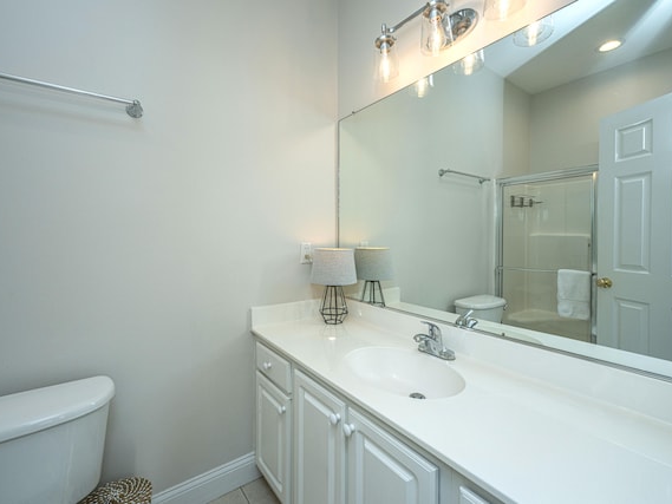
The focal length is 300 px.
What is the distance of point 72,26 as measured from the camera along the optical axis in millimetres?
1075

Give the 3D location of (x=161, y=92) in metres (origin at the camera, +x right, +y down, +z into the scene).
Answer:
(-0.75, -0.69, 1.25)

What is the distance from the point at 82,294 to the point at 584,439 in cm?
160

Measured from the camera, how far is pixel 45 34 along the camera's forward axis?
103 cm

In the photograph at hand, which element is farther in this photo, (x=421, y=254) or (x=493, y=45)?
(x=421, y=254)

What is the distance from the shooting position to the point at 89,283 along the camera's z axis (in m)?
1.11

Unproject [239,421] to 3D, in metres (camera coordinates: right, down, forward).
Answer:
(-0.49, 0.85, 1.48)

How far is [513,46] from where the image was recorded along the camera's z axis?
1073 millimetres

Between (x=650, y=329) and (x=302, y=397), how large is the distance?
104 centimetres

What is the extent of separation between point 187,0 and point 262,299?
1418 millimetres

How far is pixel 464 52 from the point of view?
3.89 feet

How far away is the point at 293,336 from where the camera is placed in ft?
4.53

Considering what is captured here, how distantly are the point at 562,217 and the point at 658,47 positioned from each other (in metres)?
0.46

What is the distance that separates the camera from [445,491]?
66cm

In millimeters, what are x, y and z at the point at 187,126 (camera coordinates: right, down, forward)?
(-671, -562, 1313)

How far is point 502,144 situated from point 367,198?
72 cm

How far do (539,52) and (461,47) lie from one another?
0.29 meters

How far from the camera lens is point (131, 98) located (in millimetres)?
1189

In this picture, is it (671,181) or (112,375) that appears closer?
(671,181)

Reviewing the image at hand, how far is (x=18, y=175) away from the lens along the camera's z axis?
99 cm

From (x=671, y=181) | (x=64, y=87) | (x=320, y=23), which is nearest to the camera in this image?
(x=671, y=181)

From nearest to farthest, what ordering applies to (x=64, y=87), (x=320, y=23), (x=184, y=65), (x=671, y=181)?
(x=671, y=181) → (x=64, y=87) → (x=184, y=65) → (x=320, y=23)
